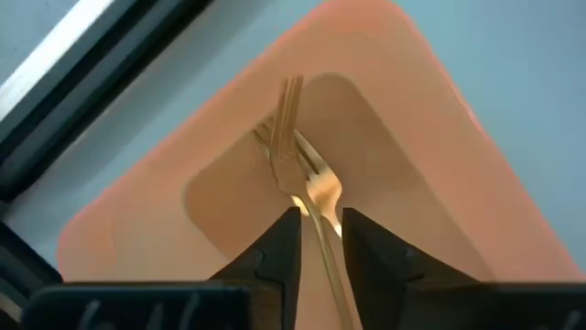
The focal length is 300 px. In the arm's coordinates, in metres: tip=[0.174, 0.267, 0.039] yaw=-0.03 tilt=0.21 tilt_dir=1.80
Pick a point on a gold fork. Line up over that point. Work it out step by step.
Gold fork: at (286, 164)
Going straight down, the gripper lands at: (321, 198)
Error right in the image ≈ -0.016 m
Error up in the image ≈ 0.016 m
Image right, in the arm's axes = (cos(yaw), sin(yaw)) = (cos(-0.03), sin(-0.03)) = (1.000, -0.030)
Image up, in the arm's axes = (-sin(yaw), cos(yaw)) = (0.030, 1.000)
Move = error right * image right + error up * image up = -0.016 * (1.000, -0.030) + 0.016 * (0.030, 1.000) = (-0.016, 0.016) m
New position = tip + move = (0.174, 0.267) + (-0.016, 0.016) = (0.158, 0.283) m
Length of the move = sqrt((-0.016)^2 + 0.016^2) = 0.023 m
Already lined up (within 0.02 m)? 0.023 >= 0.02, so no
